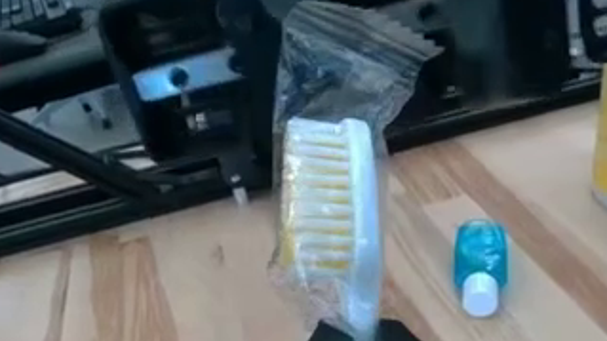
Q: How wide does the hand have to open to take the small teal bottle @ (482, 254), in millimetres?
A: about 36 mm
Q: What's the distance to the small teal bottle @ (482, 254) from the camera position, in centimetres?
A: about 43.7 cm
